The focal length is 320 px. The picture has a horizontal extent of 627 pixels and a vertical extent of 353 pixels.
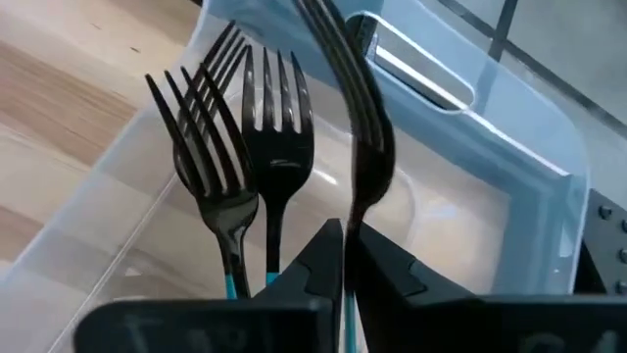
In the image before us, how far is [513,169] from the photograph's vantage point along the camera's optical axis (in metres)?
0.183

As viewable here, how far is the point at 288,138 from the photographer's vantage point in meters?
0.116

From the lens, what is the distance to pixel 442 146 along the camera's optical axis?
187 millimetres

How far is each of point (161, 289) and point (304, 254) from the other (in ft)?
0.291

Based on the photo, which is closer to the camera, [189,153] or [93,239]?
[189,153]

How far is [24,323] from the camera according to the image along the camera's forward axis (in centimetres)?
11.7

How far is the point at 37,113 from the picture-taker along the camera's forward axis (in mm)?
133

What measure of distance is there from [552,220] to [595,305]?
17.9 cm

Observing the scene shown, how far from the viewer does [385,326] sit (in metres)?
0.068

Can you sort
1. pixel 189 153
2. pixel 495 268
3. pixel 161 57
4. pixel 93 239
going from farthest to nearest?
pixel 495 268 → pixel 161 57 → pixel 93 239 → pixel 189 153

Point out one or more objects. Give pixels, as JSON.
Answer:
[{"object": "teal fork", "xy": [362, 137]}]

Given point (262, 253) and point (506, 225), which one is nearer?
point (262, 253)

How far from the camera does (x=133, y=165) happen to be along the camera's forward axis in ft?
0.461

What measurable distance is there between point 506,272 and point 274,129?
0.517ft

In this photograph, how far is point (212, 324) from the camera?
3.5 cm

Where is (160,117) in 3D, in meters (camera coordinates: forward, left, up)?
(0.148, 0.074, 0.028)

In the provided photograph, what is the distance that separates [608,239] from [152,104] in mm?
267

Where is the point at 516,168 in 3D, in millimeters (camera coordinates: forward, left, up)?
(183, -114, 5)
